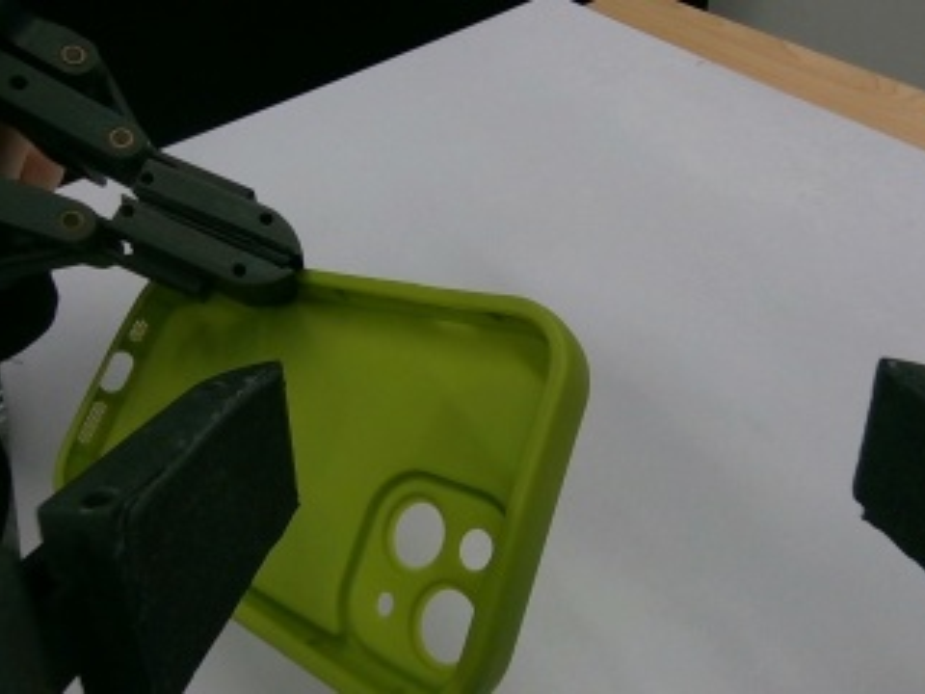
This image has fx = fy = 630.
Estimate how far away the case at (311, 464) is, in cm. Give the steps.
Real size: about 7.9 cm
Edges: (261, 637), (366, 279)
Size in pixels = sqrt((366 - 261)^2 + (637 - 279)^2) = 373 px
Distance = focal length * real size / size in pixels = 630 * 7.9 / 373 = 13.3 cm
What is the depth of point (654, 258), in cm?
33.4
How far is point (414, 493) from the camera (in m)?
0.13
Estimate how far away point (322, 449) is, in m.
0.14
